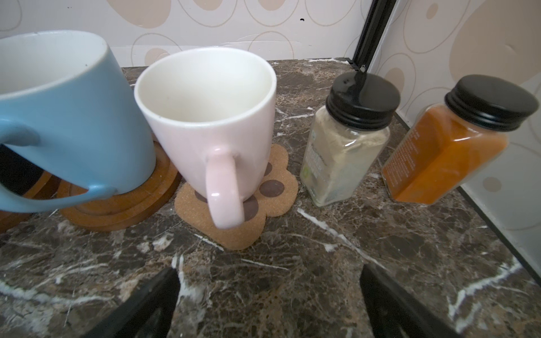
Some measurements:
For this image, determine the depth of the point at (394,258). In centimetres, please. 16.1
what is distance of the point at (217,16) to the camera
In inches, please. 13.6
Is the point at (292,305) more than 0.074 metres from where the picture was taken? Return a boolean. true
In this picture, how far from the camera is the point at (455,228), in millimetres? 179
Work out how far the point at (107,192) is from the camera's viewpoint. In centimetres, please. 15.7
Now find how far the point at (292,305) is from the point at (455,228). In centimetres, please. 16.9
